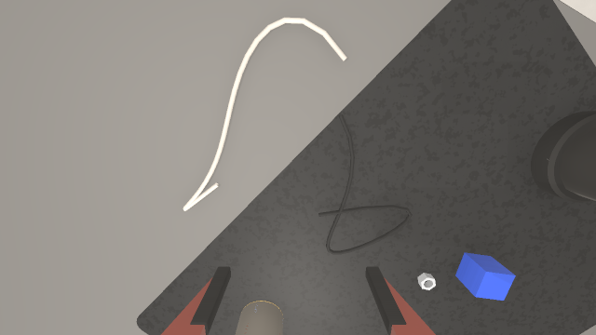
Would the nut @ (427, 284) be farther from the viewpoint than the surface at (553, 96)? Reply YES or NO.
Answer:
YES
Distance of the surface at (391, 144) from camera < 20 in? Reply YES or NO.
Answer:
YES
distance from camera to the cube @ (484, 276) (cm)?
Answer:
The depth is 24 cm.
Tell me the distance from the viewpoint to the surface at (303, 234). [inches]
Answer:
Maybe 10 in.
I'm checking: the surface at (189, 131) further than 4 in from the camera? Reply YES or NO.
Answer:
YES
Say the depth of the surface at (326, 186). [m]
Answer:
It's roughly 0.25 m from the lens.
